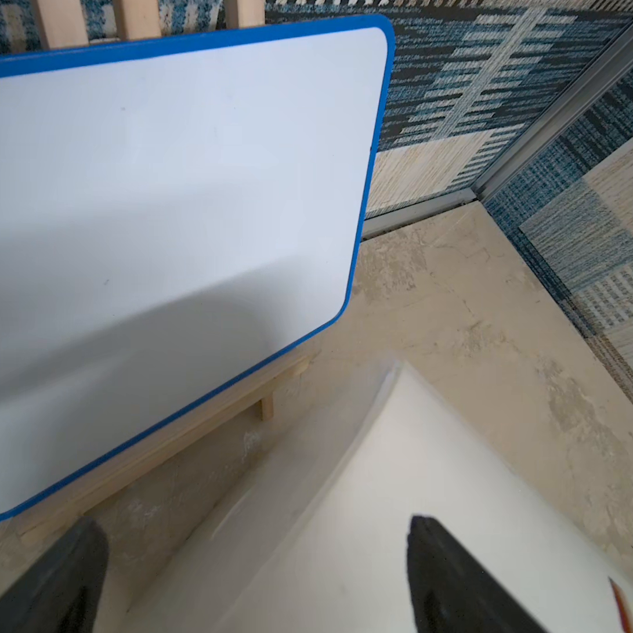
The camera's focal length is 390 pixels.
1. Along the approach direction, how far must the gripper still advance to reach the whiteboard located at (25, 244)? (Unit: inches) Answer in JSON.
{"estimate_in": 3.1}
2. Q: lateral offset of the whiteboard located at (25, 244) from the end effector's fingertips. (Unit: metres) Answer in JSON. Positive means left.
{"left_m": 0.090}
